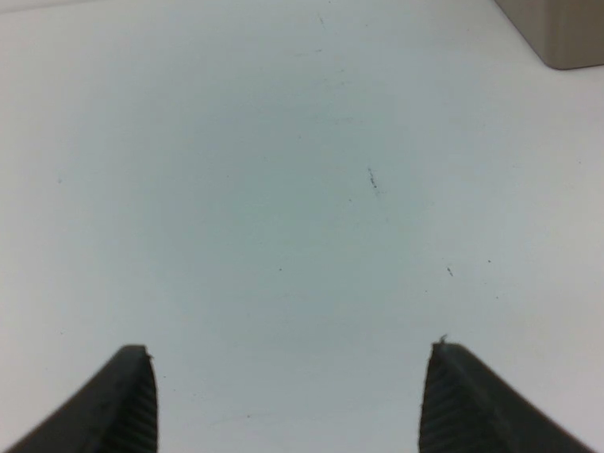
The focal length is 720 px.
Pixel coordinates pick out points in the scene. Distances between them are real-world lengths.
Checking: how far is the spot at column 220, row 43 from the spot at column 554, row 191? 24.5 centimeters
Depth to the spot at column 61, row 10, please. 53.4 centimeters
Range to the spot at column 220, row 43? 48.4 centimeters
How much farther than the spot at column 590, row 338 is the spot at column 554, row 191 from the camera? 6.2 centimeters
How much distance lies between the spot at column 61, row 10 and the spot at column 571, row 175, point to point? 38.4 centimeters
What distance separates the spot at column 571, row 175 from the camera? 36.5 centimeters
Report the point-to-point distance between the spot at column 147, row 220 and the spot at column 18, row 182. 8.5 centimeters
